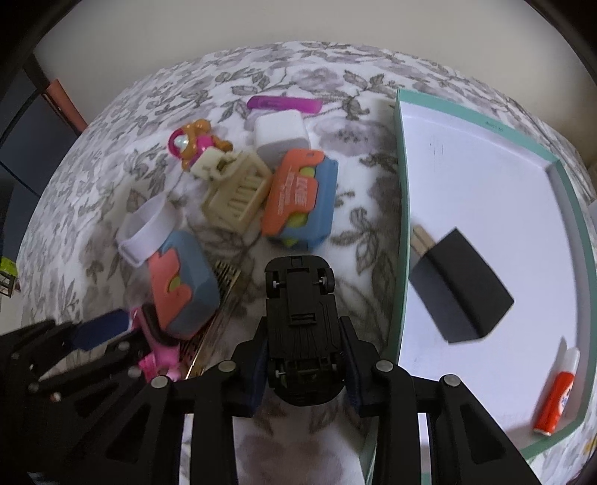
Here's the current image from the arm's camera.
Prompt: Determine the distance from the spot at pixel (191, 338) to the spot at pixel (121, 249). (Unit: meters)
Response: approx 0.080 meters

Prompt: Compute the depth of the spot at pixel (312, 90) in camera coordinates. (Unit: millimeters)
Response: The depth is 207 millimeters.

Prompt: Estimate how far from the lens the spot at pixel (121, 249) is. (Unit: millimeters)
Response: Looks like 121 millimeters.

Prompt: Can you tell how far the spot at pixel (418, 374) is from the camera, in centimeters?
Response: Depth: 10.8 centimeters.

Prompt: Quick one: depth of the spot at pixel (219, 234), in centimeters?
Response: I'd estimate 15.4 centimeters.

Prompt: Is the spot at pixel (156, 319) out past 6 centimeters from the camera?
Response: Yes.

